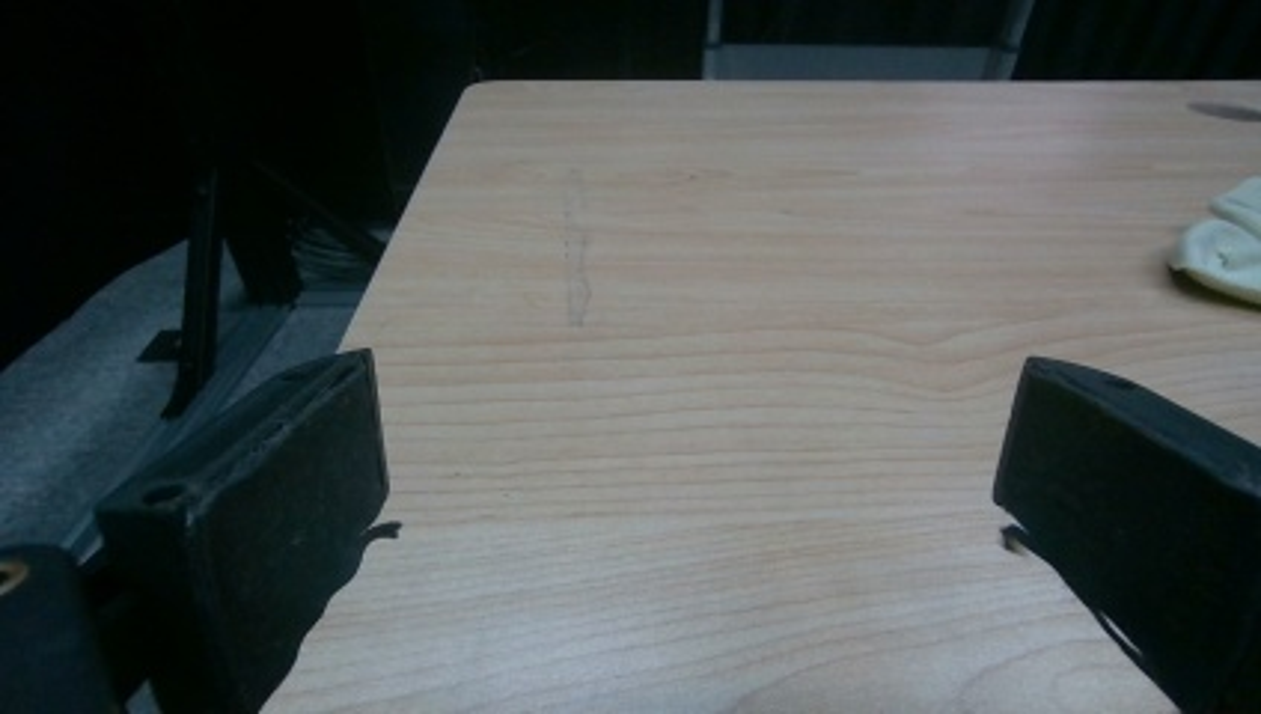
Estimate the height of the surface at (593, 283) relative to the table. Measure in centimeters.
0.0 cm
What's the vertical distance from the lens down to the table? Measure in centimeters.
13.1 cm
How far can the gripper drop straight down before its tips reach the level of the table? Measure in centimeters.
5.7 cm
